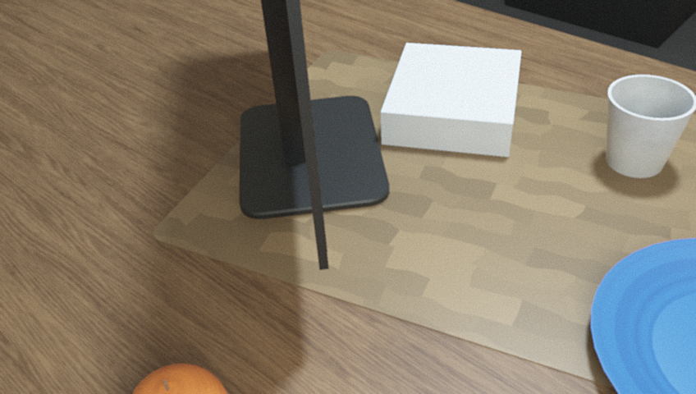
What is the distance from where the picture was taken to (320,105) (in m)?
0.89

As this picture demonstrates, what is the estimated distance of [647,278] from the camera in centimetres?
63.0

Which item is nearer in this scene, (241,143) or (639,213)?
(639,213)

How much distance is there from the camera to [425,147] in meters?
0.82

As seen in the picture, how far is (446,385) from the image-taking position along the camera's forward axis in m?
0.57

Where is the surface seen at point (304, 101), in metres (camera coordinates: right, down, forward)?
(-0.029, -0.065, 0.458)

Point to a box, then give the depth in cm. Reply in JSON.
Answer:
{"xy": [452, 99], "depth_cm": 81.3}

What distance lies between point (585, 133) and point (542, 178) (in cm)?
10.9

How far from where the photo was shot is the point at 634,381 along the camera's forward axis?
0.55 metres

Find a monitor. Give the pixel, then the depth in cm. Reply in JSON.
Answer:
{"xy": [336, 134], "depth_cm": 84.0}

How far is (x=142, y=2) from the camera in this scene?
119.8 cm

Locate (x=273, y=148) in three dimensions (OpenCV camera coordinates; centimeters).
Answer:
(-9.1, -5.9, 82.4)

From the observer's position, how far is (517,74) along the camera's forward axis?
2.784 feet

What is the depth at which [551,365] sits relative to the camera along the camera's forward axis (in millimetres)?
580

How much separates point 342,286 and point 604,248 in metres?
0.27

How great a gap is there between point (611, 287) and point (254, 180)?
39.8 centimetres

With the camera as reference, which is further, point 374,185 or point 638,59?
point 638,59

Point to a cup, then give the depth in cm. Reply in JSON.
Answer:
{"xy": [644, 135], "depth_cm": 71.3}

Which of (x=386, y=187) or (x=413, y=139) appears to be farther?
(x=413, y=139)

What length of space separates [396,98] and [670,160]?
0.33 m
